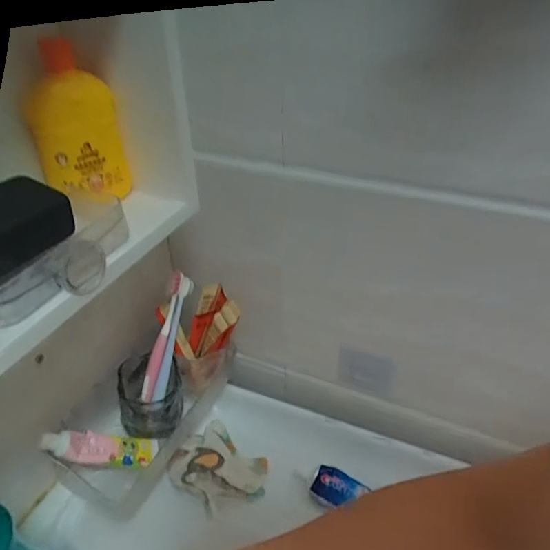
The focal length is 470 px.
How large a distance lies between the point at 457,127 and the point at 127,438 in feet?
1.536

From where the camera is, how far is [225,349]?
22.82 inches

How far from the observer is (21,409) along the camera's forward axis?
51.3 cm

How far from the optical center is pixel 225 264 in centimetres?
58.1

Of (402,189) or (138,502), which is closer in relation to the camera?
(402,189)

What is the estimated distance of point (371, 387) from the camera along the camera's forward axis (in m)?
0.588

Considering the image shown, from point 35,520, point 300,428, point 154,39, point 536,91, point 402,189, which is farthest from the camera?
point 300,428

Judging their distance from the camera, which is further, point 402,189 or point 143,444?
point 143,444

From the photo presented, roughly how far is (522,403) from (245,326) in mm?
348

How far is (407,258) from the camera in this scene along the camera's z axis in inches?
18.81

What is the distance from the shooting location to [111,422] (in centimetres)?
56.0

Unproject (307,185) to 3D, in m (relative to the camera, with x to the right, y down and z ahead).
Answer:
(0.033, -0.091, 0.477)

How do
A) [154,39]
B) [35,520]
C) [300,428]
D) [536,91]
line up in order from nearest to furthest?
[536,91] < [154,39] < [35,520] < [300,428]

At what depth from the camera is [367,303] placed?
1.733ft

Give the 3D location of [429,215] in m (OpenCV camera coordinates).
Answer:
(0.143, -0.055, 0.433)

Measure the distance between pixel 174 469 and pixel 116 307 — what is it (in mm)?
207

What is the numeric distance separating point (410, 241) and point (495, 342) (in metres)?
0.150

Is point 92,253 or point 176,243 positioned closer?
point 92,253

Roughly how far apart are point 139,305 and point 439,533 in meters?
0.417

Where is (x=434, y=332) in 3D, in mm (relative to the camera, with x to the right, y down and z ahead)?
(178, 64, 521)

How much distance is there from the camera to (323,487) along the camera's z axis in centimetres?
55.8

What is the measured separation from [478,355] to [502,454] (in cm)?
14.0

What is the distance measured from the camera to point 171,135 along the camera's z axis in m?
0.396
